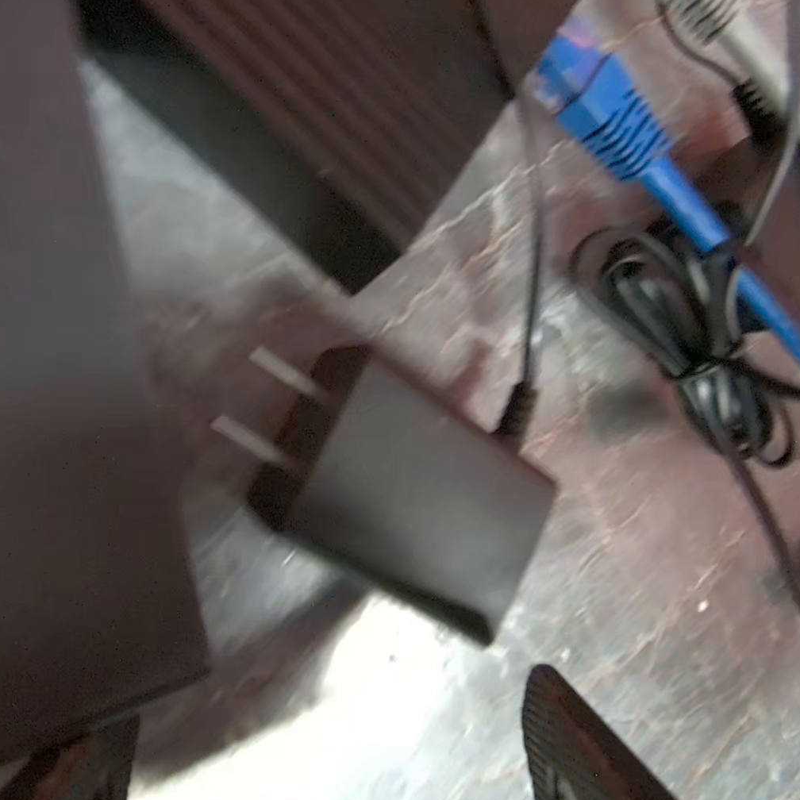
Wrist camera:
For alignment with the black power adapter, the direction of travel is right.
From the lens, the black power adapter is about 4 inches away.
